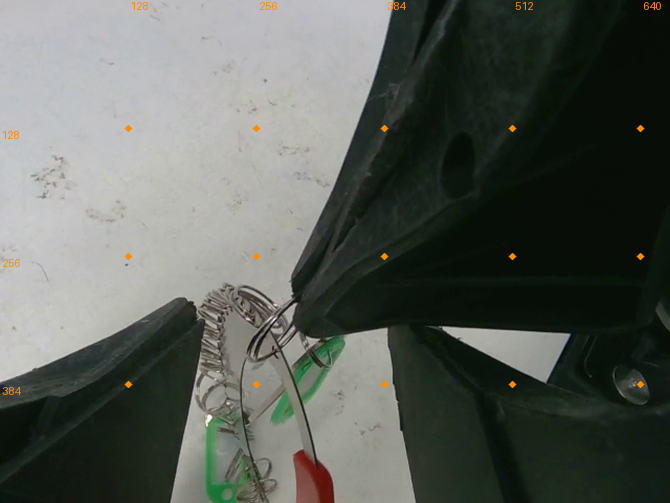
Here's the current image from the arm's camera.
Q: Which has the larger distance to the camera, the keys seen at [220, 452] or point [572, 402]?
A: the keys seen at [220, 452]
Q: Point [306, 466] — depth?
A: 137 mm
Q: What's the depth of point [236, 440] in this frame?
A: 252 mm
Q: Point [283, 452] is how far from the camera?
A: 256 mm
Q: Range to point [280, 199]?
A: 348 mm
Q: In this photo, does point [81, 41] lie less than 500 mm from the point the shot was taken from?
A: yes
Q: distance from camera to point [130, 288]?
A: 277 mm
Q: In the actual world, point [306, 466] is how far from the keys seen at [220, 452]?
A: 130 mm
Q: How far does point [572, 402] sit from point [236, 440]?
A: 220 mm
